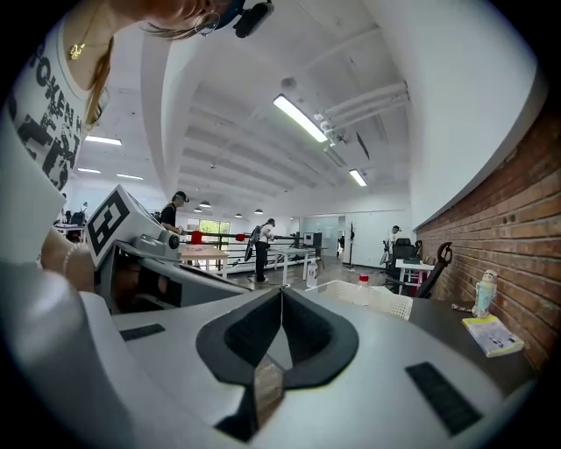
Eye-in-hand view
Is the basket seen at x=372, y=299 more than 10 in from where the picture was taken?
yes

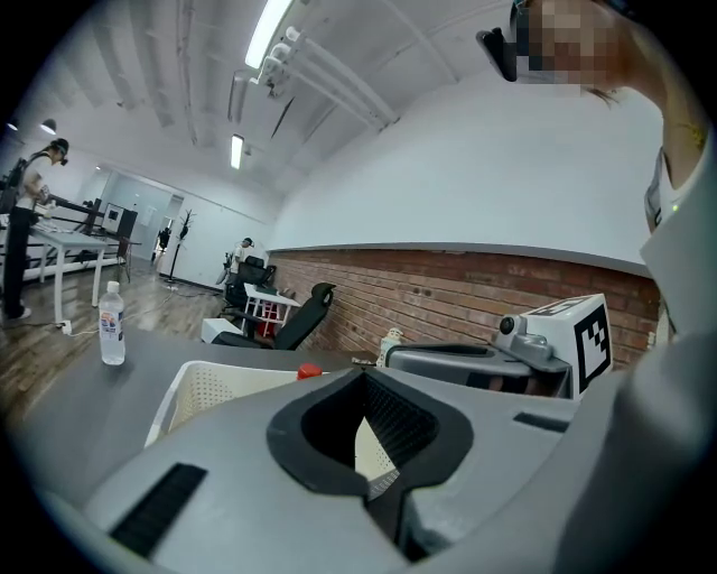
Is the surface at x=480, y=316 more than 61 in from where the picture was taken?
no

